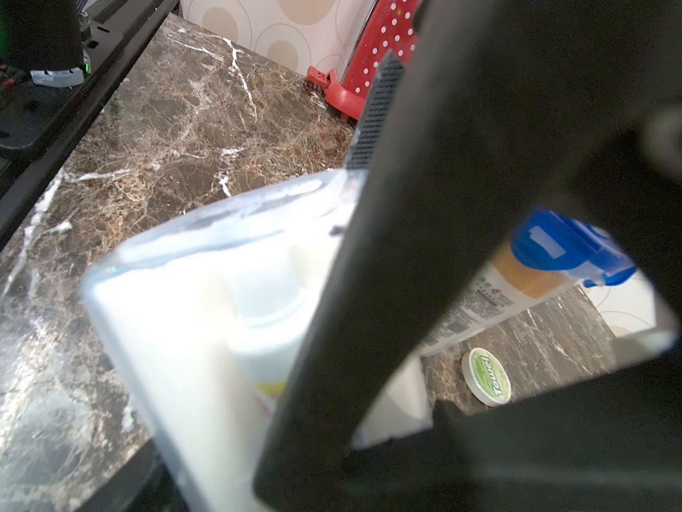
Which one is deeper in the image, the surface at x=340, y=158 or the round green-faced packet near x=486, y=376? The surface at x=340, y=158
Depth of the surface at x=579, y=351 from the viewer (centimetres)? Approximately 39.7 cm
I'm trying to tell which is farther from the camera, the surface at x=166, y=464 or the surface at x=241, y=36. The surface at x=241, y=36
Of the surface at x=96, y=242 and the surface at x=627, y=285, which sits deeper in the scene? The surface at x=627, y=285
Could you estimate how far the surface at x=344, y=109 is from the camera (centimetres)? Approximately 42.1 cm
